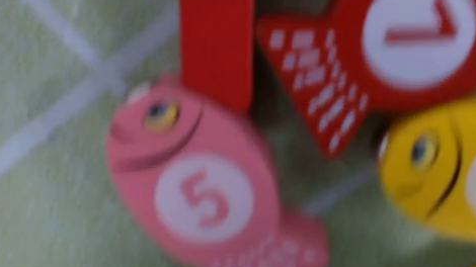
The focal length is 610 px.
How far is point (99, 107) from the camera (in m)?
0.100
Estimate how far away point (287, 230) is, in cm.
9.9
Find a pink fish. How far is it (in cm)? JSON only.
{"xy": [191, 166], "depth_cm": 9.1}
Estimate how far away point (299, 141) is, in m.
0.102
